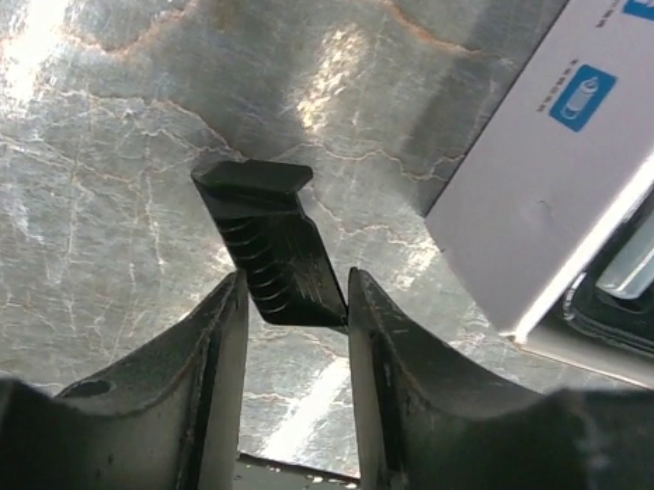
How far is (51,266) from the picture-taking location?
0.563ft

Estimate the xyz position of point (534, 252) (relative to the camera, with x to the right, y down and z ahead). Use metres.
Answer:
(0.051, 0.002, 0.139)

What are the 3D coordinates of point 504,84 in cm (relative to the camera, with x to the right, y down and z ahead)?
(5.5, -5.0, 17.0)

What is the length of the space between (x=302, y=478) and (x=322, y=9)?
0.20m

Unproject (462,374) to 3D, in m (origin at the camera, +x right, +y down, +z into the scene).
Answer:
(0.020, 0.019, 0.082)

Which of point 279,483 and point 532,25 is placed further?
point 279,483

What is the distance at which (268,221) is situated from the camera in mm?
144

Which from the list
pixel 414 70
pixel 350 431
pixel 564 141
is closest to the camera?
pixel 564 141

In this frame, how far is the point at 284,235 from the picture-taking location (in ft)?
0.48

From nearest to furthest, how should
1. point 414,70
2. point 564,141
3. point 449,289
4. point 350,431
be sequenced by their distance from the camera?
point 564,141, point 414,70, point 449,289, point 350,431

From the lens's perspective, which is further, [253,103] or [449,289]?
[449,289]

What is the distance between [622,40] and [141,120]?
128 mm

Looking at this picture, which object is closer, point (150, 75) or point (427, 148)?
point (150, 75)

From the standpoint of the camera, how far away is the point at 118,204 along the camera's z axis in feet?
0.54

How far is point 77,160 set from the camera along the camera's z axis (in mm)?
155

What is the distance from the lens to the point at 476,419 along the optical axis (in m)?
0.04

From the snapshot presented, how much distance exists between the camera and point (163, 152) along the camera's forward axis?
159 mm

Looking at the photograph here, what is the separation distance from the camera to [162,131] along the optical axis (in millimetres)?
155

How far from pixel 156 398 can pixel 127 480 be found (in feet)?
0.06

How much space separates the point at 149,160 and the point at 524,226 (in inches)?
4.20

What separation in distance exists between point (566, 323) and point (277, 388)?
0.379ft

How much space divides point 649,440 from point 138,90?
145 mm

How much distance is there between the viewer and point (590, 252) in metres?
0.13
